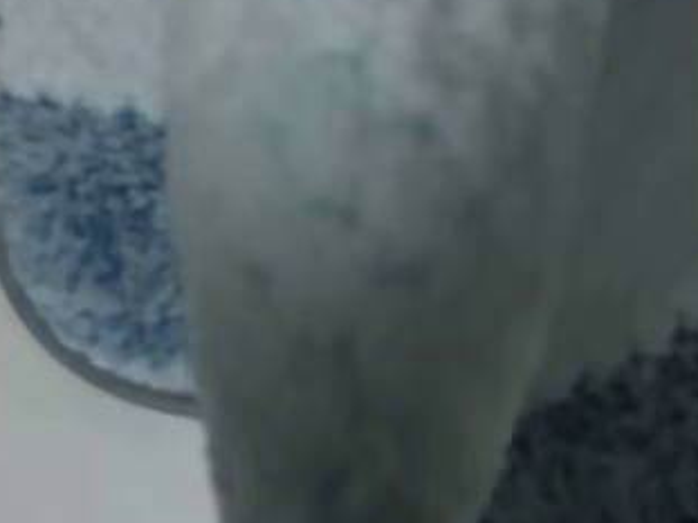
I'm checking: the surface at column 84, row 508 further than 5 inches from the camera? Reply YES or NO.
YES
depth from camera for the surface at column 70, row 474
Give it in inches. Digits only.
10.2
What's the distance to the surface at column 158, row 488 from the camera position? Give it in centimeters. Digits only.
25.6
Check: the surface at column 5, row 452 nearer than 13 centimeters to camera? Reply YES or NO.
NO
